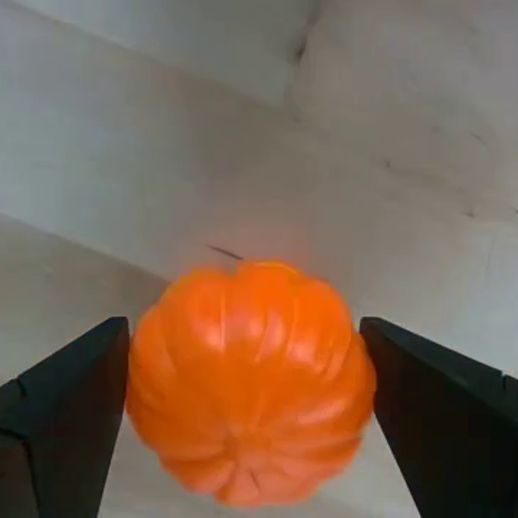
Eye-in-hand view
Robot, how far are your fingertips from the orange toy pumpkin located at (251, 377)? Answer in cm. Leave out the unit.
2.2

